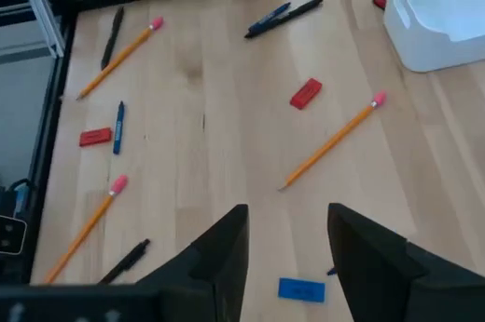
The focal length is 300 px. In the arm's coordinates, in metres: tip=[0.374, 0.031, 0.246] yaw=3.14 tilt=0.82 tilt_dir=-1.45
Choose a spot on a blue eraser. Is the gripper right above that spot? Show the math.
Blue eraser: at (301, 288)
Where the gripper would land: (302, 281)
Gap right in the picture ≈ -0.002 m
Gap up in the picture ≈ -0.007 m
Picture right, in the arm's axes = (cos(yaw), sin(yaw)) = (cos(3.14), sin(3.14)) = (-1.000, 0.002)
Picture up, in the arm's axes = (-sin(yaw), cos(yaw)) = (-0.002, -1.000)
Move = gap right * picture right + gap up * picture up = -0.002 * (-1.000, 0.002) + (-0.007) * (-0.002, -1.000) = (0.002, 0.007) m
Goal = tip + move = (0.374, 0.031) + (0.002, 0.007) = (0.376, 0.038) m
Length of the move = sqrt(0.002^2 + 0.007^2) = 0.007 m
Lined up (within 0.02 m)? 0.007 < 0.02, so yes
